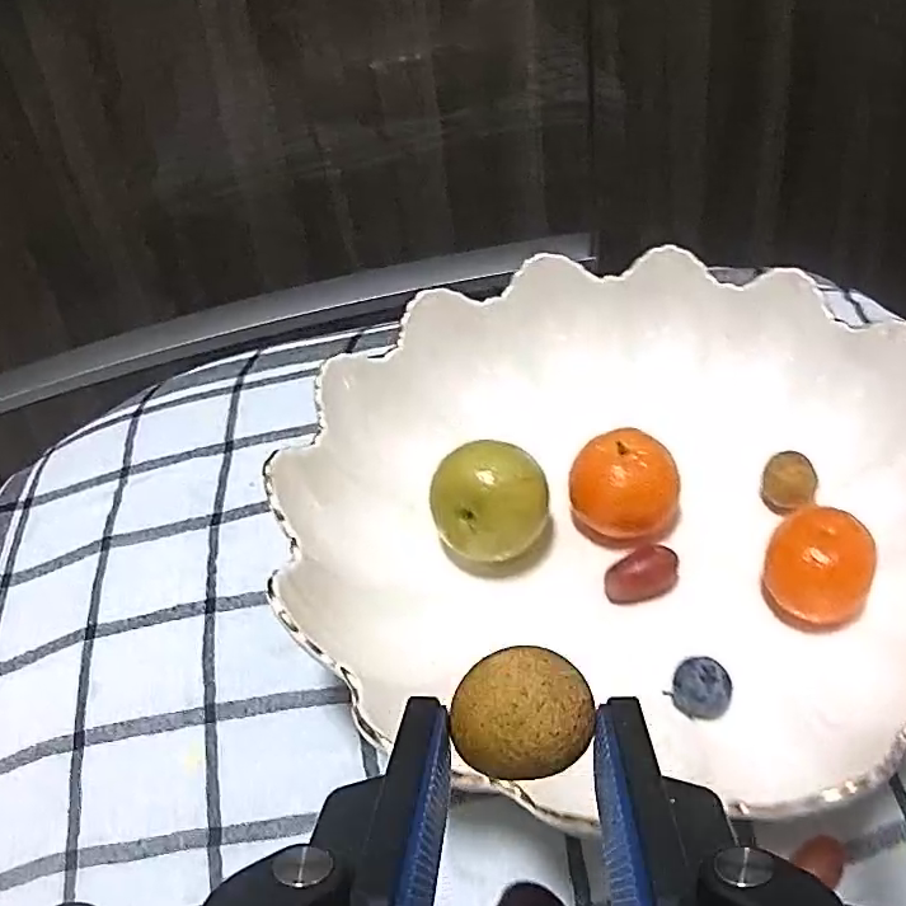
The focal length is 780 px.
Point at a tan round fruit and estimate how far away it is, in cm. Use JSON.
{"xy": [524, 710], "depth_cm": 11.7}
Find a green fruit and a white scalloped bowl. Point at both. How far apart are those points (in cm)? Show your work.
Green fruit: at (489, 501), depth ≈ 29.6 cm
White scalloped bowl: at (657, 371), depth ≈ 37.6 cm
Gap in the image plane ≈ 10.3 cm
Depth gap = 37.6 - 29.6 = 8.0 cm
Distance = √(gap in the image plane² + depth gap²) = √(10.3² + 8.0²) = 13.0 cm
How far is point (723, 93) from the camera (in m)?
0.56
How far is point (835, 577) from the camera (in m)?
0.27
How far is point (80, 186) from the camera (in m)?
0.48
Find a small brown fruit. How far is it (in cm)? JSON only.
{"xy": [787, 479], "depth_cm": 31.9}
